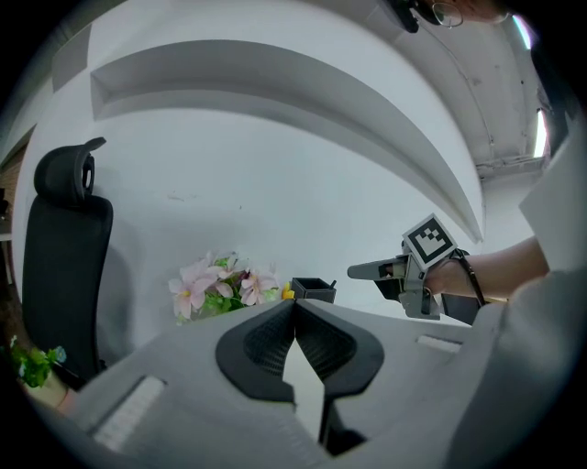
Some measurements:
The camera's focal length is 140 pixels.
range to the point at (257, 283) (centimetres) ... 21.3
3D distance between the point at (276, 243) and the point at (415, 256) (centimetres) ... 30.8
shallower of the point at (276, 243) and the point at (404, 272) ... point at (404, 272)
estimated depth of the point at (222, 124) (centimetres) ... 31.3
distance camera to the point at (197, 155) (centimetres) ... 30.1
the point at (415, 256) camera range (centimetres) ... 16.4
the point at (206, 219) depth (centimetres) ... 31.8
